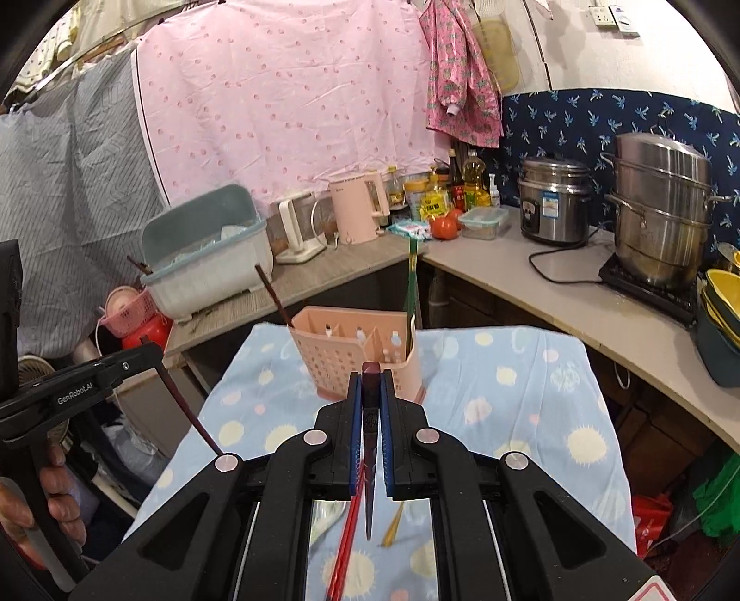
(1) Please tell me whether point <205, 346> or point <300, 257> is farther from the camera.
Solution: point <300, 257>
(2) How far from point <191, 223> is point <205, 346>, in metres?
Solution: Roughly 0.406 metres.
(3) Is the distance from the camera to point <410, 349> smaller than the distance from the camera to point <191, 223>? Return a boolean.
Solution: true
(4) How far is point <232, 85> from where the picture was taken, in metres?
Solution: The camera is 0.653 metres from point <232, 85>.
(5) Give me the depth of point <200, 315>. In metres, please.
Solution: Approximately 0.732 metres.
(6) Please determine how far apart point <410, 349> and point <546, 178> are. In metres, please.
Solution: I get 0.668 metres.
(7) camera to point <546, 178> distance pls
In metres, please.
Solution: 0.642 metres from the camera.
